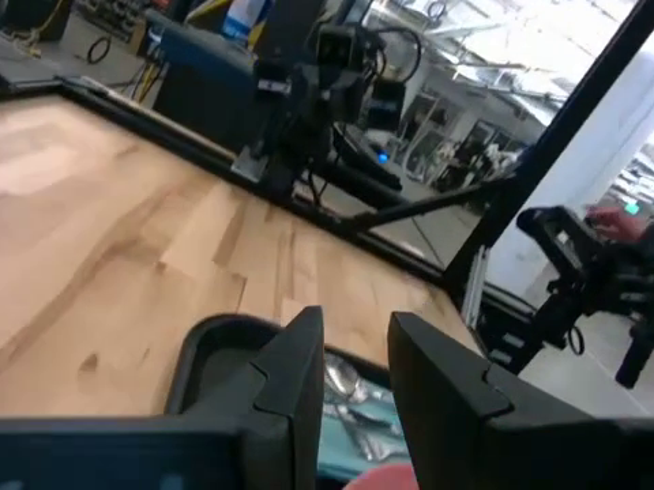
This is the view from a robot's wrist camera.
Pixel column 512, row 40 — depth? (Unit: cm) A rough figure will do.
The camera is 439 centimeters from pixel column 512, row 40.
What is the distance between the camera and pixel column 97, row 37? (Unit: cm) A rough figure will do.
The depth is 353 centimeters.
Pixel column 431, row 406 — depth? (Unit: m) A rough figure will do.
Roughly 0.08 meters from the viewpoint.
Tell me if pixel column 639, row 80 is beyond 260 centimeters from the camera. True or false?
true
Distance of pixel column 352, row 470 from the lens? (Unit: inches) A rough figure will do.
Roughly 12 inches from the viewpoint.
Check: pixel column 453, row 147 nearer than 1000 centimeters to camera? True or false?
true
